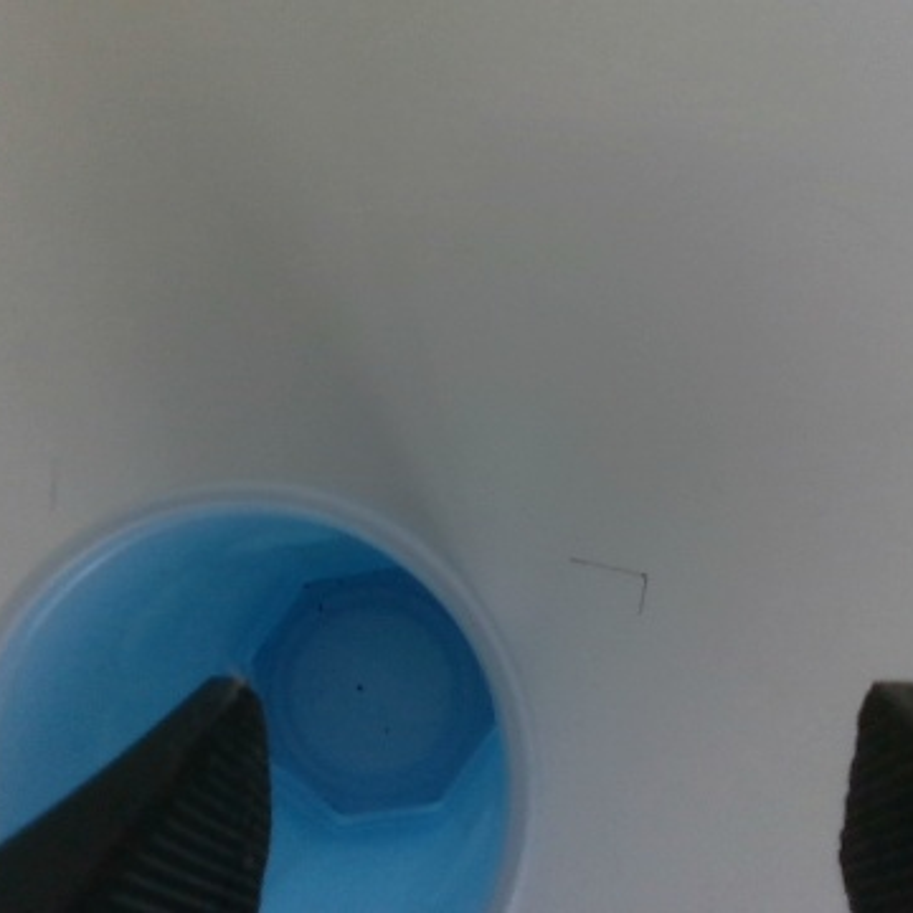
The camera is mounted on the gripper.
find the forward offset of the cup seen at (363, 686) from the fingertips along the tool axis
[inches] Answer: 3.3 in
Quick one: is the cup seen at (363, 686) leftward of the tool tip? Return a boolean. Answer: True
